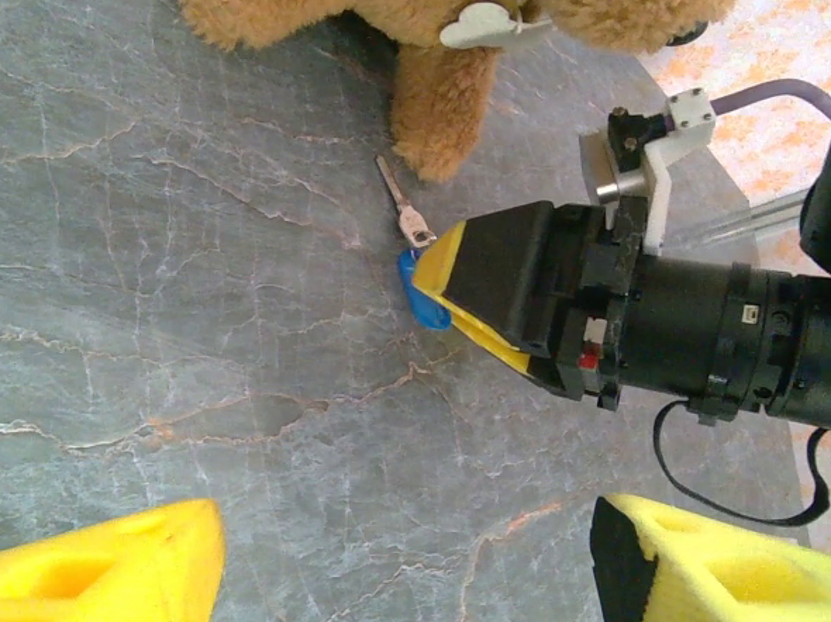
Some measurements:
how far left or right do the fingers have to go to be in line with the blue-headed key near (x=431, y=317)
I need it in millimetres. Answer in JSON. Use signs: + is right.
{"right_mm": 12}

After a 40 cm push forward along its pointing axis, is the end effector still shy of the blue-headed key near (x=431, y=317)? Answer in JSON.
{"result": false}

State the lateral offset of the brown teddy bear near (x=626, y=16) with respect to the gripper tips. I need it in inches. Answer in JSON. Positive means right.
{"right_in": 2.9}

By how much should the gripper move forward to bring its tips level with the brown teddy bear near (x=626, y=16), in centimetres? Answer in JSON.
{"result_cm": 14.5}

